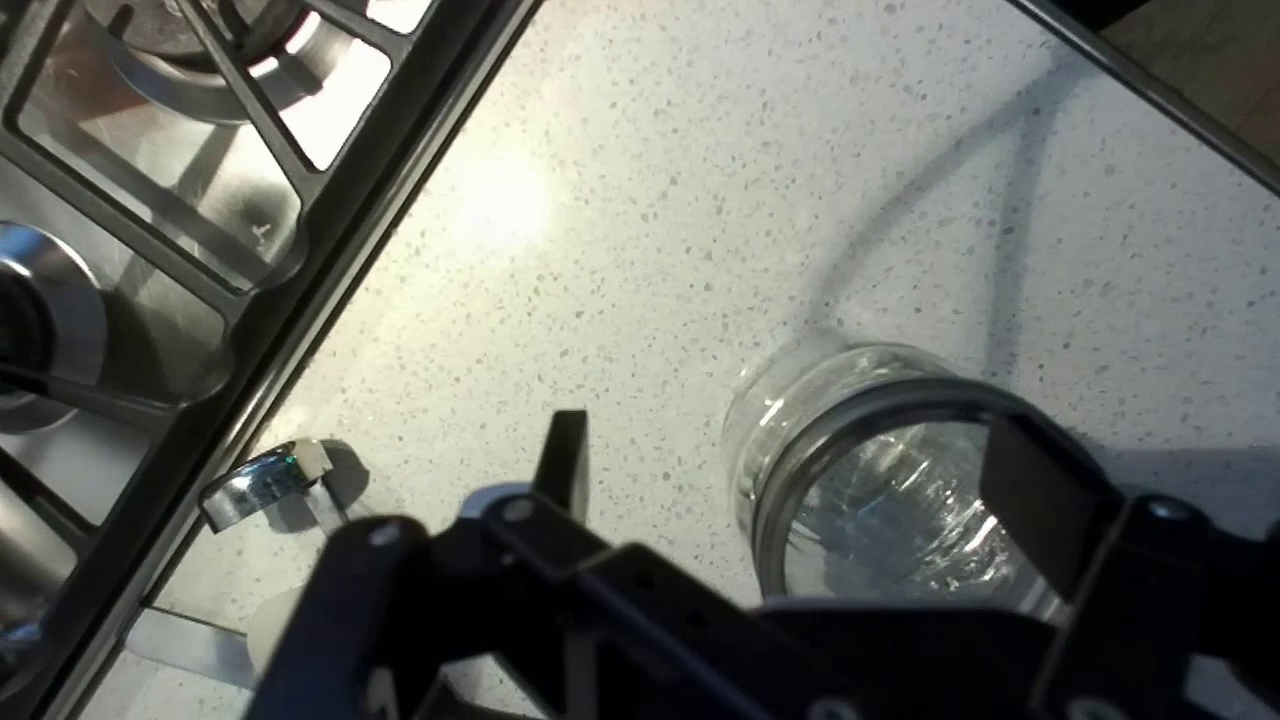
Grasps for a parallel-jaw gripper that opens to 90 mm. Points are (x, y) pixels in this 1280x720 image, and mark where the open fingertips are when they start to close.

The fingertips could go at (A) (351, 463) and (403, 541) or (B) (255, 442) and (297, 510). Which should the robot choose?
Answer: B

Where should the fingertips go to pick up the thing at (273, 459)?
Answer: [[254, 435], [302, 514]]

